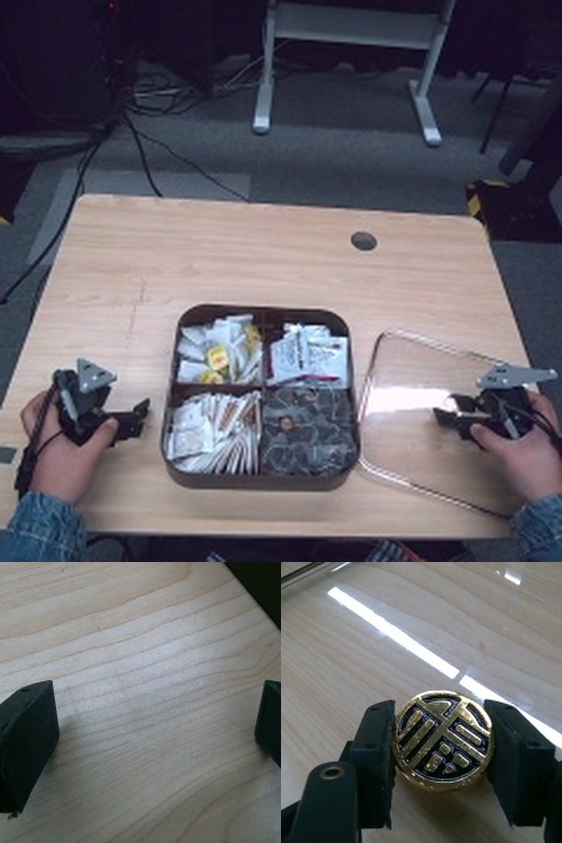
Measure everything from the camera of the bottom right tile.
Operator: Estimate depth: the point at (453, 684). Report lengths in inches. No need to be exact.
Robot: Its depth is about 5 in.
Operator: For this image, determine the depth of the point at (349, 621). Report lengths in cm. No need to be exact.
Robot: It's about 15 cm away.
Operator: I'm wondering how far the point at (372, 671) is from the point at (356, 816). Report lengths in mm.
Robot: It's about 90 mm.
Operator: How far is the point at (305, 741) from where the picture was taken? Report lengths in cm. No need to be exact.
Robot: Estimated at 12 cm.
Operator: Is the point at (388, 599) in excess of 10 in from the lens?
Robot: No.
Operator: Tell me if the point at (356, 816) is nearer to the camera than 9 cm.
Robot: Yes.
